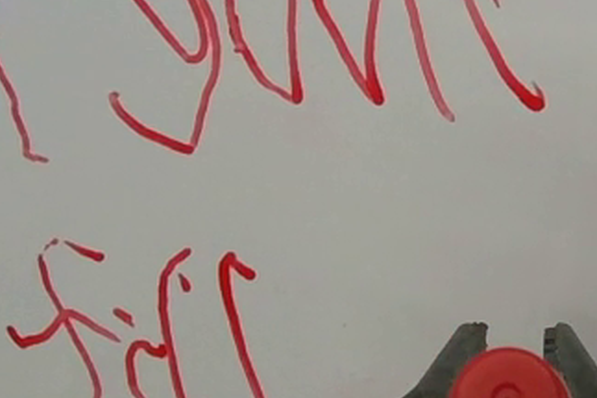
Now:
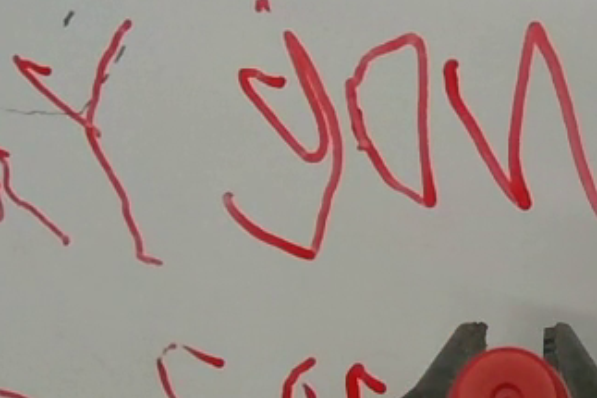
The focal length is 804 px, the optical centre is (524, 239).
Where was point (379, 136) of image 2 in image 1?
[253, 39]
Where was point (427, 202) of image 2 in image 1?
[295, 99]
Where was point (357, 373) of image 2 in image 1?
[229, 261]
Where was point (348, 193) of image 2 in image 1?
[224, 92]
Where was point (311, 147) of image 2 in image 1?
[192, 49]
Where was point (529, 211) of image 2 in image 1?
[382, 107]
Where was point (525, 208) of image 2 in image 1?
[379, 103]
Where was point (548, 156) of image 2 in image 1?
[398, 58]
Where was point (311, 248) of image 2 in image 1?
[190, 144]
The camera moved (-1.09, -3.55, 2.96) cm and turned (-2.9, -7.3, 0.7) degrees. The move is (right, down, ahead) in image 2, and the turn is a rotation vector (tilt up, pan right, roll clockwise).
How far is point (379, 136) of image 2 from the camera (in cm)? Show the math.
Match in image 1: (253, 39)
Lens distortion: small
Corrected for the turn = (253, 39) rotated by (2.9, 7.3, -0.7) degrees = (358, 5)
Parallax in y = 5 - 136 = -131 px
Pixels from centre = 5 - 239 = -234 px
Depth = (focal length * move down - pixels from centre * move ahead) / parallax = (804 * (-3.55) - (-234) * 2.96) / (-131) = (-2854.2 - (-692.64)) / (-131) = -2161.56 / (-131) = 16.5 cm
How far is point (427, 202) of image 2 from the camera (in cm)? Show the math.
Match in image 1: (295, 99)
Lens distortion: small
Corrected for the turn = (295, 99) rotated by (2.9, 7.3, -0.7) degrees = (399, 63)
Parallax in y = 63 - 202 = -139 px
Pixels from centre = 63 - 239 = -176 px
Depth = (focal length * move down - pixels from centre * move ahead) / parallax = (804 * (-3.55) - (-176) * 2.96) / (-139) = (-2854.2 - (-520.96)) / (-139) = -2333.24 / (-139) = 16.8 cm
